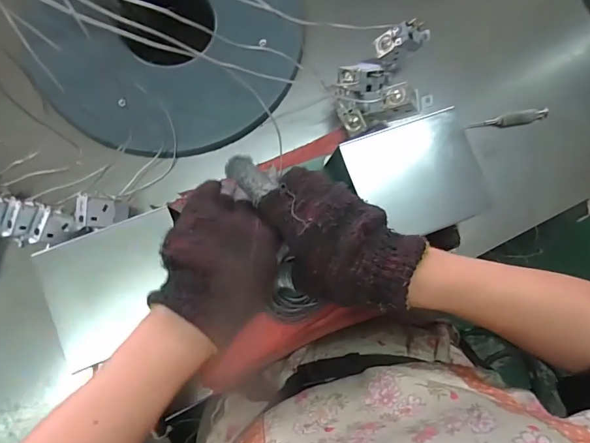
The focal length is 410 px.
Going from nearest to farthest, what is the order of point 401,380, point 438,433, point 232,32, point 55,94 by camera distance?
point 438,433
point 401,380
point 55,94
point 232,32

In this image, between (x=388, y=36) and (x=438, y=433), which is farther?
(x=388, y=36)

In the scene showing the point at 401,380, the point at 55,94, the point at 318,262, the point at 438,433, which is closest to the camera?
the point at 438,433

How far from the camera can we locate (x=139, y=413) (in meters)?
0.28

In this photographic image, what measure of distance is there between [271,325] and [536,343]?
0.830 ft

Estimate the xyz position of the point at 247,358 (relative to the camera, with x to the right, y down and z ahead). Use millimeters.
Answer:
(-53, 151, 449)

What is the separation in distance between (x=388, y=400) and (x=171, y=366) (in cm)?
15.9

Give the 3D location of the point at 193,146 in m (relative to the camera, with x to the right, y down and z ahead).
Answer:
(-0.117, -0.087, 0.469)

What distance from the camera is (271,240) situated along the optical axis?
13.49 inches

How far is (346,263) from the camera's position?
0.32 metres

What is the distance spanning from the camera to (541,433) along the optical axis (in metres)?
0.22

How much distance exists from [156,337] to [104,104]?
0.30 meters

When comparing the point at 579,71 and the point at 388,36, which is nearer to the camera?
the point at 388,36

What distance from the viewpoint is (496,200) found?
492 mm

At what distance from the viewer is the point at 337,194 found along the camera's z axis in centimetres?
33.7

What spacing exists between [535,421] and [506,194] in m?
0.32

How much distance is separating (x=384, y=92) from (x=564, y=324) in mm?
270

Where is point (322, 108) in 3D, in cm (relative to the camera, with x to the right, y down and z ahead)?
(3.3, -13.8, 49.6)

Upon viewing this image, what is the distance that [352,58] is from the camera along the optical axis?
1.617 feet

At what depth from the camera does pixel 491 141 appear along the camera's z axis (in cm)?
50.2

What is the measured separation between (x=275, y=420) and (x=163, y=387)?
0.289ft

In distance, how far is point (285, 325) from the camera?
0.45 metres

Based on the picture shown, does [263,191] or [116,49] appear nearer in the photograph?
[263,191]
